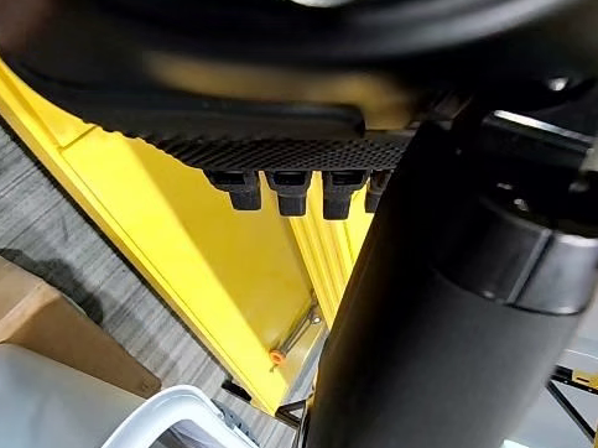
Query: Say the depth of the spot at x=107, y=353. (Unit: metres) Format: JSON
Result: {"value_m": 0.586}
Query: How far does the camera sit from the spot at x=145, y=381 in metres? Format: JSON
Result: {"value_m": 0.644}
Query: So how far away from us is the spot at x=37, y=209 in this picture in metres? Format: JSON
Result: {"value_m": 0.679}
